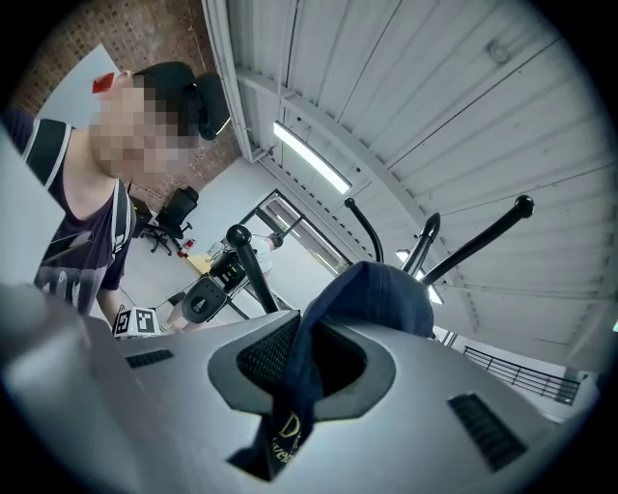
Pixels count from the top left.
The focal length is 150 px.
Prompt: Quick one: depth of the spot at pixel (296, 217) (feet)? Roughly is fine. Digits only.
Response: 11

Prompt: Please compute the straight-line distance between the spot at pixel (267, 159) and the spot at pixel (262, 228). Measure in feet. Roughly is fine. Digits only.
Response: 5

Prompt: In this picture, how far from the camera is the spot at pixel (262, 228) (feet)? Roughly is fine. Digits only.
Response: 11

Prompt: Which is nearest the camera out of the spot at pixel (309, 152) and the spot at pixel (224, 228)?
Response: spot at pixel (309, 152)

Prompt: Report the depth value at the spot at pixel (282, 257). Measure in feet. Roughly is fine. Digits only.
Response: 11

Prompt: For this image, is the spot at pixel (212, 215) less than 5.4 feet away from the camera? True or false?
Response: False

